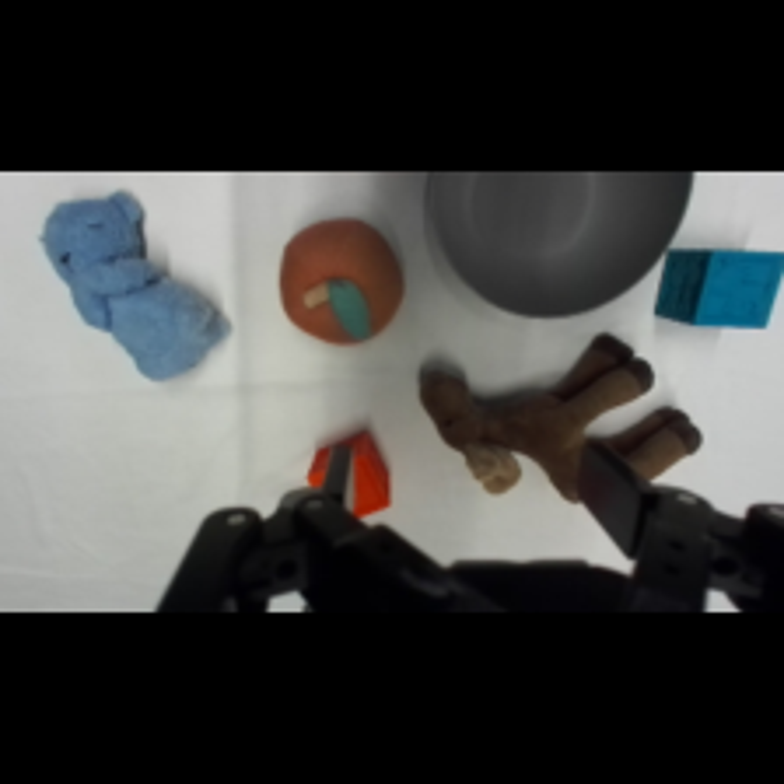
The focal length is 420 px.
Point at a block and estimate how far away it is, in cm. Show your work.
Position in the image: (729, 288)
Opposite edges: (721, 253), (721, 327)
Size in pixels = 327 − 253 = 74 px
Real size ≈ 5.5 cm
Depth = focal length × real size ÷ size in pixels = 420 × 5.5 ÷ 74 = 31.2 cm
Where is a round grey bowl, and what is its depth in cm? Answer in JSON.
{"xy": [530, 243], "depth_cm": 35.7}
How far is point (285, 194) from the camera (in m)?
0.352
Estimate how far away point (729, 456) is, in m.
0.418
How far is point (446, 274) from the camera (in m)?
0.370
